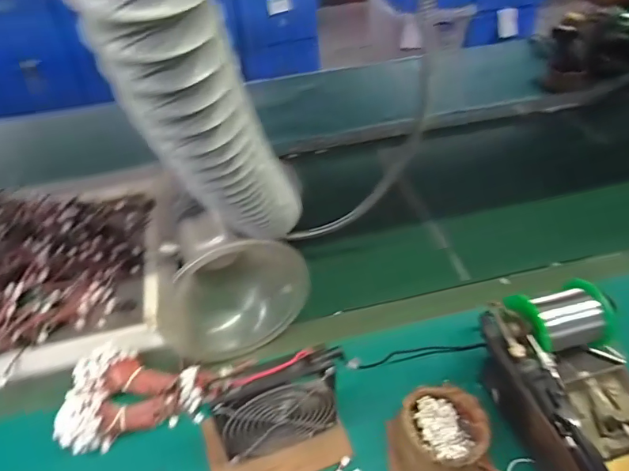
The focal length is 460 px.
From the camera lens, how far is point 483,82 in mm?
1300

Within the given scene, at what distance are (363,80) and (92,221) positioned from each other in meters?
0.579

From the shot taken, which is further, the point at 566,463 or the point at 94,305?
the point at 94,305

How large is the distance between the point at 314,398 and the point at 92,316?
35.0 centimetres

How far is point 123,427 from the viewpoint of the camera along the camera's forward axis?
0.482m

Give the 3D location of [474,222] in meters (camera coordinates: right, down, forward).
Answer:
(0.276, -0.022, 0.800)

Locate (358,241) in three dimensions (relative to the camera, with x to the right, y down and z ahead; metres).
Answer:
(0.090, 0.013, 0.948)

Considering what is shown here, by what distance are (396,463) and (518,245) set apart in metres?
0.429

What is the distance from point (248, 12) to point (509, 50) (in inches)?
62.17

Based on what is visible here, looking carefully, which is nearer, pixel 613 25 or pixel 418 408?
pixel 418 408

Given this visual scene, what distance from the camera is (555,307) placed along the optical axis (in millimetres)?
476

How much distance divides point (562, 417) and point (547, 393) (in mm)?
22

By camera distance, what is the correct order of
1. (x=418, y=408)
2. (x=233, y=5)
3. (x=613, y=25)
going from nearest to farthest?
(x=418, y=408), (x=613, y=25), (x=233, y=5)

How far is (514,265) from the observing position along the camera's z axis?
0.756m

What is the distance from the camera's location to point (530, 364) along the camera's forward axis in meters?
0.428

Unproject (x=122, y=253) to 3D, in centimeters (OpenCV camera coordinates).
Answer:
(-30.3, 2.8, 70.7)

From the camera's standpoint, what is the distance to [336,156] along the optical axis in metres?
0.953

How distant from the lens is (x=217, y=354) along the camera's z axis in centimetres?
54.7

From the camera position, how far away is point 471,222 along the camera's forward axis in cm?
80.4

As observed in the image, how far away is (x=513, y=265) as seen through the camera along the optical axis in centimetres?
75.7

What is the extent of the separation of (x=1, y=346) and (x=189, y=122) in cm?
47.8

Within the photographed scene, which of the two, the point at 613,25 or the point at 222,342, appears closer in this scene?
the point at 222,342

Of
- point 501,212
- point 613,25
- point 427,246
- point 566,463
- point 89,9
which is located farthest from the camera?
point 613,25
